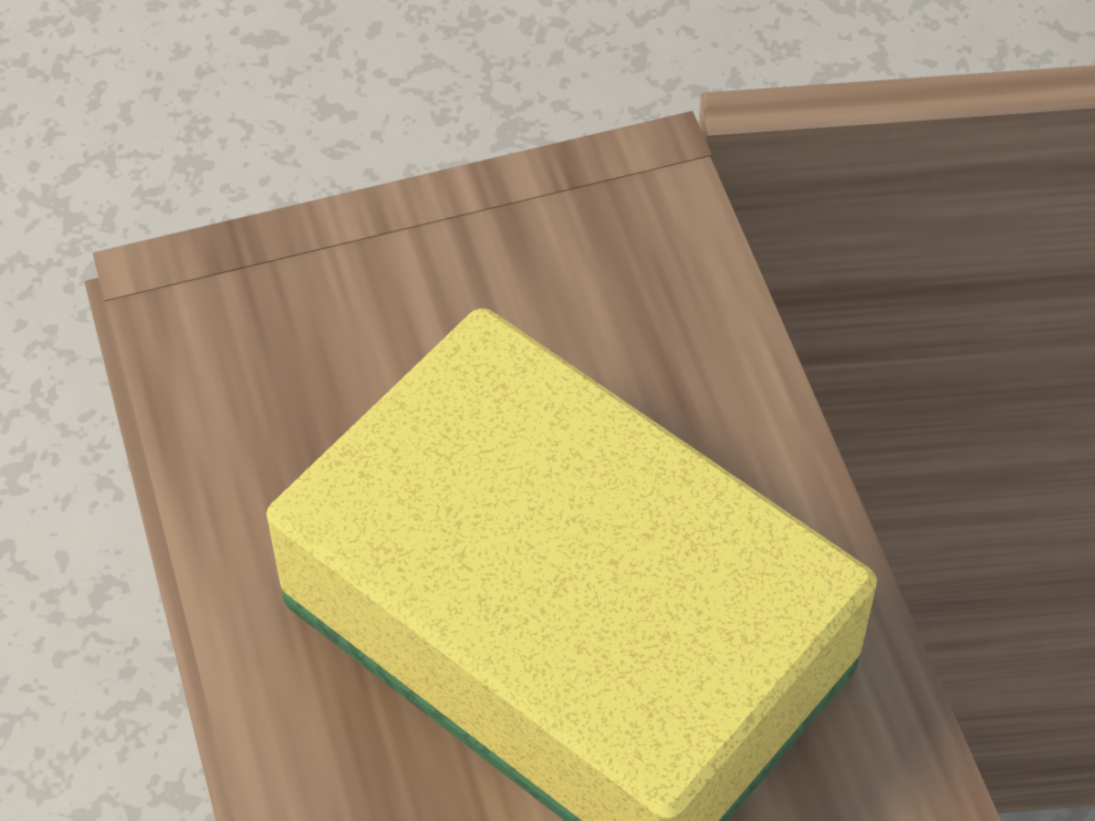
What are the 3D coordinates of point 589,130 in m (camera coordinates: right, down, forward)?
(0.020, -0.136, 1.167)

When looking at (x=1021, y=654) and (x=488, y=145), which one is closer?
(x=1021, y=654)

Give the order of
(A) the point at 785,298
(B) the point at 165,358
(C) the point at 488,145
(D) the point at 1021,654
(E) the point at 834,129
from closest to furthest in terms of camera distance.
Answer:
(B) the point at 165,358 → (E) the point at 834,129 → (A) the point at 785,298 → (D) the point at 1021,654 → (C) the point at 488,145

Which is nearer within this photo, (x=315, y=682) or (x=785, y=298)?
(x=315, y=682)

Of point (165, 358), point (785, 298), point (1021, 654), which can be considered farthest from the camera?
point (1021, 654)

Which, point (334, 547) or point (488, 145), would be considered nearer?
point (334, 547)

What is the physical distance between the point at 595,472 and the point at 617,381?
6.3 centimetres

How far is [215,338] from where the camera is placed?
559 mm

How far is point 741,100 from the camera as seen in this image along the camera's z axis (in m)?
0.598

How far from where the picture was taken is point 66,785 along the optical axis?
3.208 feet

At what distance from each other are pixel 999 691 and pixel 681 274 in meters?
0.357

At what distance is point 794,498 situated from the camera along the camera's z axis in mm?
534

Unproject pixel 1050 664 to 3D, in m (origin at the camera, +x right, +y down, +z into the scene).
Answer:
(0.180, 0.091, 0.857)

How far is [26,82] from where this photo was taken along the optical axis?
3.889ft

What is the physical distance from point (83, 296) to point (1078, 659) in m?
0.500

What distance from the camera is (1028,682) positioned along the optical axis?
0.868 meters

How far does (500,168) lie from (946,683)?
1.163ft

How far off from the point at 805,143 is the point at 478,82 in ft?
1.972

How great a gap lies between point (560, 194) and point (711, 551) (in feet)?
0.432

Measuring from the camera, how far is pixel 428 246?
573mm

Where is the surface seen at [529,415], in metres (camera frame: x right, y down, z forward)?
(-0.004, 0.001, 0.500)

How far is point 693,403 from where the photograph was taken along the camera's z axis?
54.8 centimetres

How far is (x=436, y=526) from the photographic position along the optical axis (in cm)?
48.6
